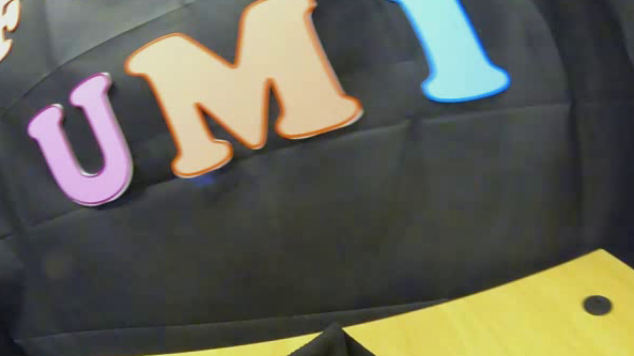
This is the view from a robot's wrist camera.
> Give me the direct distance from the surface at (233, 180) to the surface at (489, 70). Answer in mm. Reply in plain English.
~536 mm
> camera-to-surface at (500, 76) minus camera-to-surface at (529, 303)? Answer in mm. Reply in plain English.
Depth difference is 123 mm.
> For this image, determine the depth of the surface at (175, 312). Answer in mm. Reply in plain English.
That's 673 mm.
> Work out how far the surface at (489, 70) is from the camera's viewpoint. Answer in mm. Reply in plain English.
It's 577 mm away.
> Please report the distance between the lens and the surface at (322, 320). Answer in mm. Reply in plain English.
That's 648 mm.
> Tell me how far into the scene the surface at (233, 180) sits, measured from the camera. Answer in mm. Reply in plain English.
The camera is 643 mm from the surface at (233, 180).
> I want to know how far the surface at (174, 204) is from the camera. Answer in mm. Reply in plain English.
654 mm, roughly.
